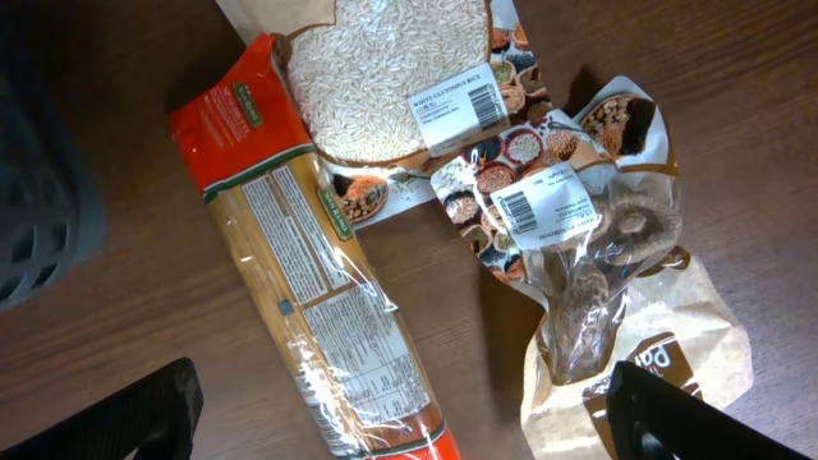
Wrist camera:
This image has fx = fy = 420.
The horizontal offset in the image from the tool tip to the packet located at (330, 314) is 1.7 inches left.
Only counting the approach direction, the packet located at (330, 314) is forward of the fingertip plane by 4.8 inches.
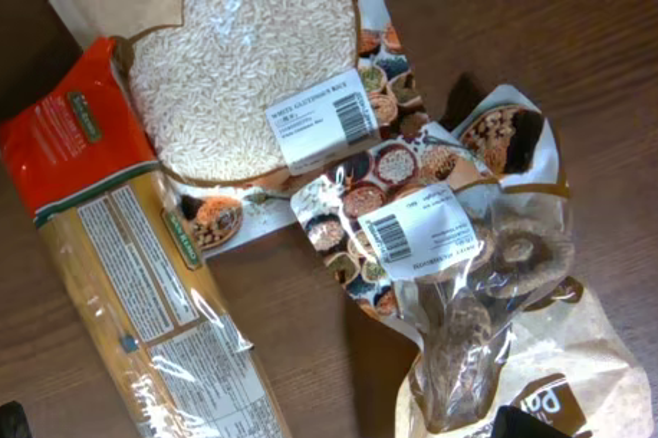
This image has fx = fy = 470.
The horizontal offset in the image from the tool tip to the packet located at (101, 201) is 3.1 inches left.
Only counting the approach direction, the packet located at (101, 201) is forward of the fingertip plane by 5.6 inches.
